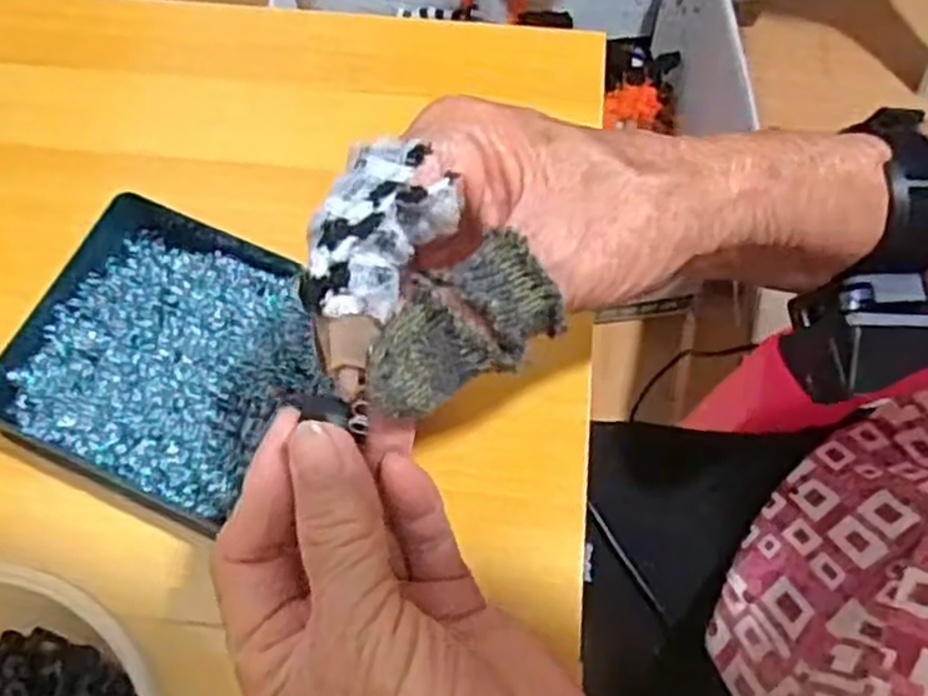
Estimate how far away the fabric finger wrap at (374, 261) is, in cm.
23.2
